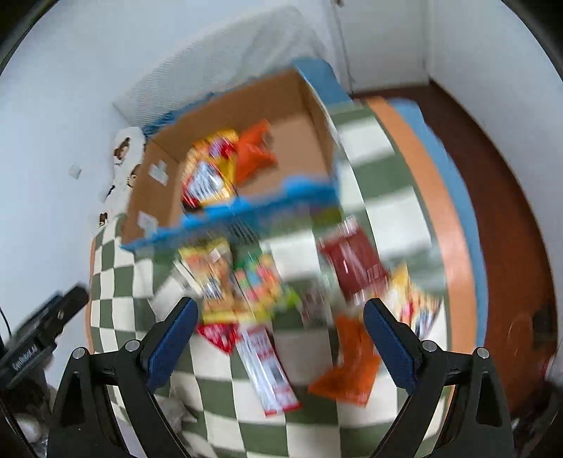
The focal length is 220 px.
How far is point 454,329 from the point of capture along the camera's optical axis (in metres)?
0.186

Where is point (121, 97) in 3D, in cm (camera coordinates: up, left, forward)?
(108.5, 122.3, 105.9)

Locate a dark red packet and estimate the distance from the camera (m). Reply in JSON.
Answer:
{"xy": [352, 261], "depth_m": 0.256}

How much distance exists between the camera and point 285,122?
37.3 centimetres

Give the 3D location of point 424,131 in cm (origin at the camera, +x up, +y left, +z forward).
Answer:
(19.1, -25.6, 28.9)

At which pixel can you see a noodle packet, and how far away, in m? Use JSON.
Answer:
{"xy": [209, 173], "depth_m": 0.345}

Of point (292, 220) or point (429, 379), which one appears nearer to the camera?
point (429, 379)

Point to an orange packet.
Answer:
(352, 370)

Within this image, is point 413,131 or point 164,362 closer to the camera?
point 164,362

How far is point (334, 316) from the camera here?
0.811 ft

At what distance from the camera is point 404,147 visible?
269 millimetres

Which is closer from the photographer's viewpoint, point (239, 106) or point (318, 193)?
point (318, 193)

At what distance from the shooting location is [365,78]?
1343 millimetres

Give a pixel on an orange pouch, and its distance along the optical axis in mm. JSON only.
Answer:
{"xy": [253, 152], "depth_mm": 323}

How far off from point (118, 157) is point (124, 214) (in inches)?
42.13

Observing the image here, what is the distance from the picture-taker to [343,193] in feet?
0.959

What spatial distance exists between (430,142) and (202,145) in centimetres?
42.5

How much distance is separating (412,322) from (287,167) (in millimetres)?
287

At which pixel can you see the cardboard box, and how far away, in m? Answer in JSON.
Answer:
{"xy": [278, 95], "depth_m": 0.324}

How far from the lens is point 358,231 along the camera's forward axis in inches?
10.52

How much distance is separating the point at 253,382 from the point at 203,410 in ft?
0.411

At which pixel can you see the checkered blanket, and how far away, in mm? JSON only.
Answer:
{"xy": [218, 395], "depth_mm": 269}

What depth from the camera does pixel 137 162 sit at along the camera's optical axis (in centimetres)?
108.5
